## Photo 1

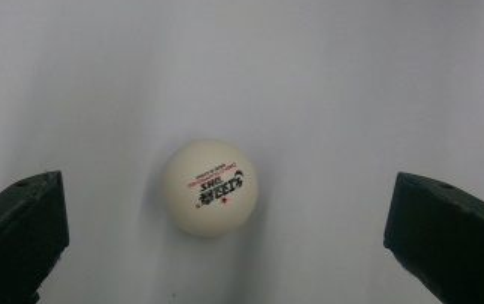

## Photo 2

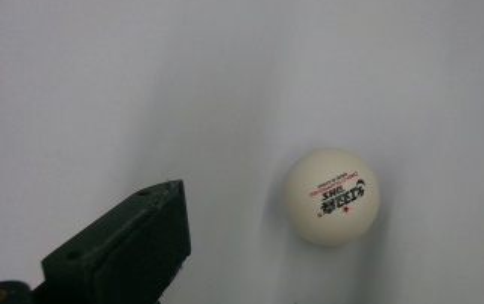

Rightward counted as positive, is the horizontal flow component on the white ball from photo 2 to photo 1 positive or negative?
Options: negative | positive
negative
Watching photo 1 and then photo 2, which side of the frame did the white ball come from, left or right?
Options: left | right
left
